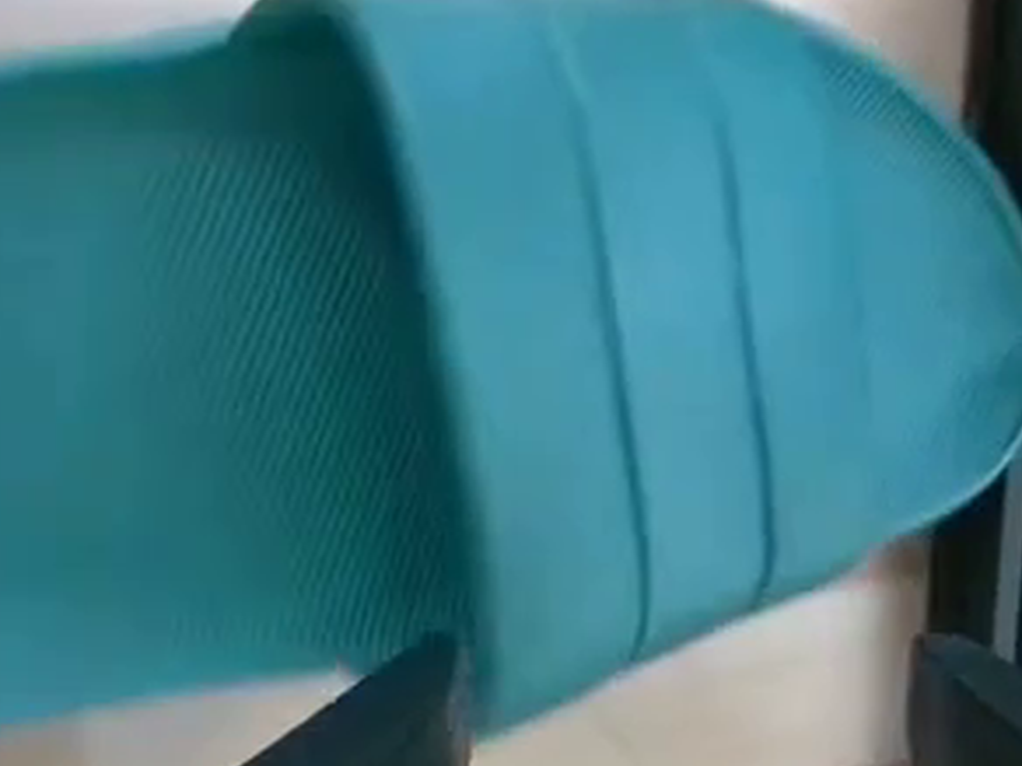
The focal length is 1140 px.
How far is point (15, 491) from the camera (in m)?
0.153
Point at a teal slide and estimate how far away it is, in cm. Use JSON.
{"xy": [456, 302], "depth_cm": 13.0}
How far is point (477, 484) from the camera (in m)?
0.135
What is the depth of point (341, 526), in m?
0.165
